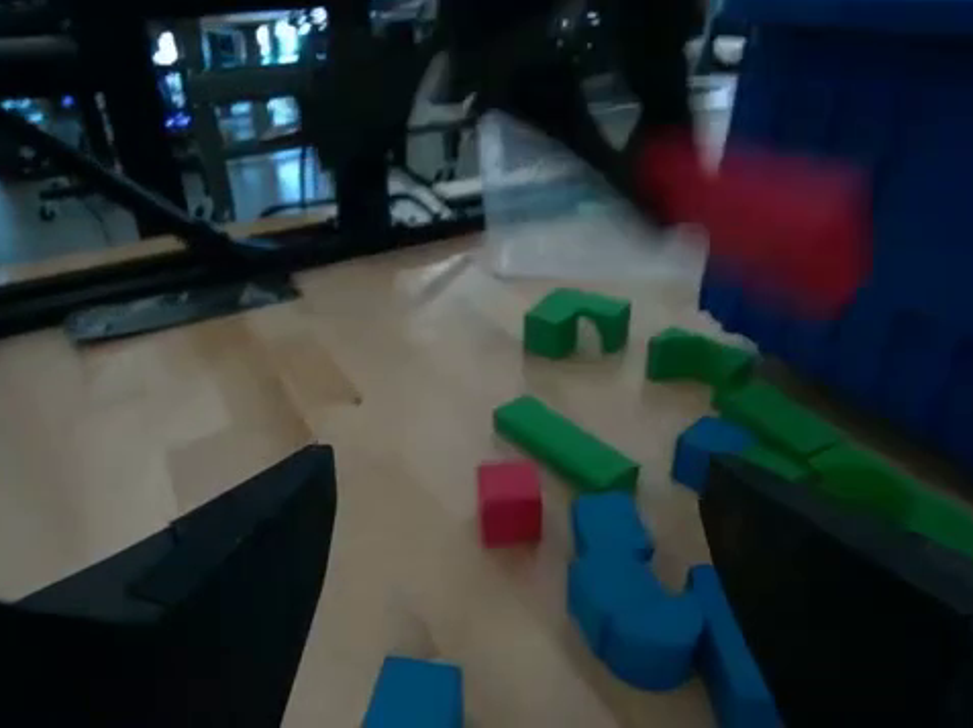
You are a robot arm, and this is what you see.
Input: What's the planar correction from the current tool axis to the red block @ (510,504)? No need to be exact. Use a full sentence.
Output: To line the gripper up with the red block @ (510,504) in its own frame, it should move 2 cm to the right and 12 cm down.
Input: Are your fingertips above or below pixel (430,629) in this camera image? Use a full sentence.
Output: The fingertips appear above pixel (430,629) in the camera image.
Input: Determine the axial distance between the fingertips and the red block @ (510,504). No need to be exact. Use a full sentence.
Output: Measured along the approach axis, the fingertips are short of the red block @ (510,504) by 18 cm.
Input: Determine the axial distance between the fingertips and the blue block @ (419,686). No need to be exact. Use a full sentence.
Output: Measured along the approach axis, the fingertips are short of the blue block @ (419,686) by 8 cm.
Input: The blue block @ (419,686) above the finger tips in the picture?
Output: No.
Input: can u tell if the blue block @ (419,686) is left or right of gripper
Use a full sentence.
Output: Relative to my fingers, the blue block @ (419,686) is on my left.
